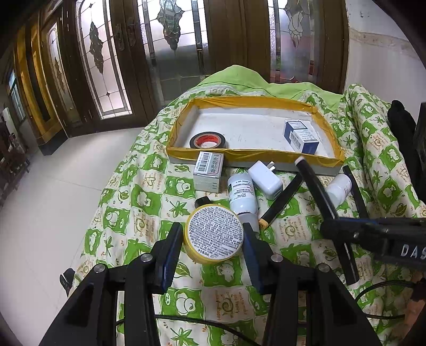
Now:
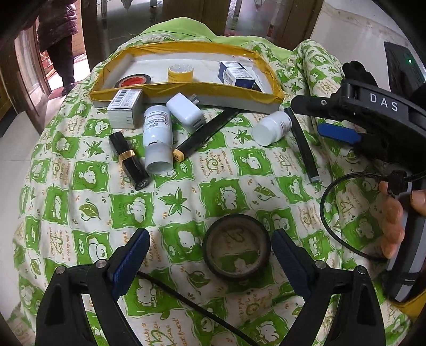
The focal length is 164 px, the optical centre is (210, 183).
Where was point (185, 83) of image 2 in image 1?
[264, 151]
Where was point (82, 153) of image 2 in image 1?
[167, 212]
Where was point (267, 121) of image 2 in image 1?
[334, 187]
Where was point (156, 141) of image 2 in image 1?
[245, 212]
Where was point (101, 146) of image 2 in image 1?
[187, 208]
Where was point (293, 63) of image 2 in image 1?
[343, 112]
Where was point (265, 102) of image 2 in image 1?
[330, 165]
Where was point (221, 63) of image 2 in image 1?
[287, 123]
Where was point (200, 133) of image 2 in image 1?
[279, 201]
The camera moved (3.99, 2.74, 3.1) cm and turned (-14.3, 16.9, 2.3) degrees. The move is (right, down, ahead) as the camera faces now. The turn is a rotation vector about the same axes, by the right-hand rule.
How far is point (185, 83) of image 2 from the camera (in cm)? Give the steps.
Match in image 1: (264, 151)
Lens distortion: too large to triangulate
Depth: about 17.5 cm
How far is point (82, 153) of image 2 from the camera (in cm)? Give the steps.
Match in image 1: (167, 212)
Lens distortion: too large to triangulate
Depth: about 14.8 cm
